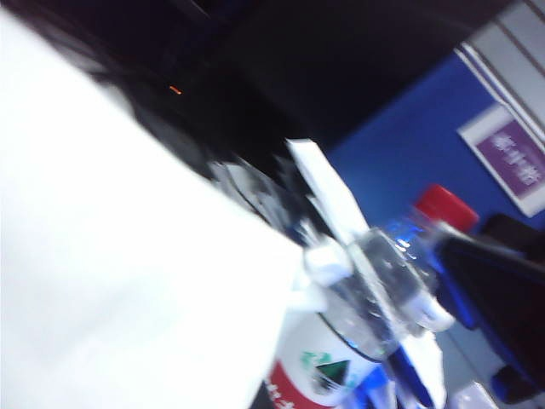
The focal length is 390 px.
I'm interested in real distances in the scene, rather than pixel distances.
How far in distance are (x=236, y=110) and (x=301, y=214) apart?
18.4 cm

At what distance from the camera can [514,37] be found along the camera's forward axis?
70.8 cm

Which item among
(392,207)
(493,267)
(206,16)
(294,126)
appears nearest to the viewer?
(493,267)

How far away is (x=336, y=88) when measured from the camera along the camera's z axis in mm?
585

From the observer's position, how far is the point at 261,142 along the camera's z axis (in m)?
0.616

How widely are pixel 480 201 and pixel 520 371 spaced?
554 millimetres

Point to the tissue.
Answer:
[129, 282]

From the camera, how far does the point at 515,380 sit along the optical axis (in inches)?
8.03

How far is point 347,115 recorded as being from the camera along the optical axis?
0.650m

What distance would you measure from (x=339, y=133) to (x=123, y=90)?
1.181 feet

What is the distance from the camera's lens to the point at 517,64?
2.320 feet

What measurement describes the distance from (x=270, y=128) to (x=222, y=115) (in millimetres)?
89

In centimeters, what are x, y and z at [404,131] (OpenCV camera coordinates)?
(22.7, -13.5, 70.9)

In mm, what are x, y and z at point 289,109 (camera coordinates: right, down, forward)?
(15, -145, 581)

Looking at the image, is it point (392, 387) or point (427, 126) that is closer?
point (392, 387)

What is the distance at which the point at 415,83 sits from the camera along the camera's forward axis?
25.83 inches

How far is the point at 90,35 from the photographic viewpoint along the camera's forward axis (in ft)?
1.609
